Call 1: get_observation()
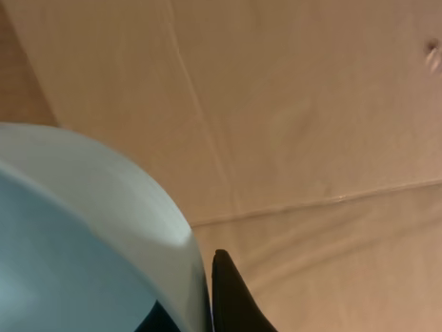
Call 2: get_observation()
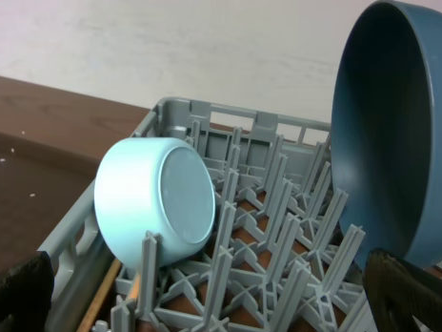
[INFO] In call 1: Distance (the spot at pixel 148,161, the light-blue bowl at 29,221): 9.2 inches
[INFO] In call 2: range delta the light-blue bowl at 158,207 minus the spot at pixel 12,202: -4.6 inches
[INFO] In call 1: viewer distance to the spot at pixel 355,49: 10.0 inches
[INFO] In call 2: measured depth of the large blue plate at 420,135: 10.2 inches
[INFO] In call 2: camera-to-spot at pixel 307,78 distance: 22.0 inches
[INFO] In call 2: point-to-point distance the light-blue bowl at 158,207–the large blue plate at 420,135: 8.6 inches
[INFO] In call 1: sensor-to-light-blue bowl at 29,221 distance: 4.1 inches
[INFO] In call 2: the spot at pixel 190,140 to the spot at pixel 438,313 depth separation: 15.0 inches
